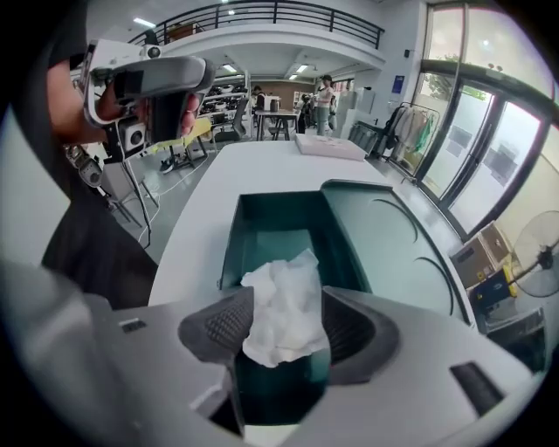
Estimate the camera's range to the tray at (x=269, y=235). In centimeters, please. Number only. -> 21.1
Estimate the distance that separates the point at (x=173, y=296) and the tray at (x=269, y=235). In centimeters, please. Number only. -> 16.8
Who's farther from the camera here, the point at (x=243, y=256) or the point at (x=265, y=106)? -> point at (x=265, y=106)
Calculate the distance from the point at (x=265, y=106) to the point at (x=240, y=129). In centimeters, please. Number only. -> 75.6
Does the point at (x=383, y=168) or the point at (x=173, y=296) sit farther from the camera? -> point at (x=383, y=168)
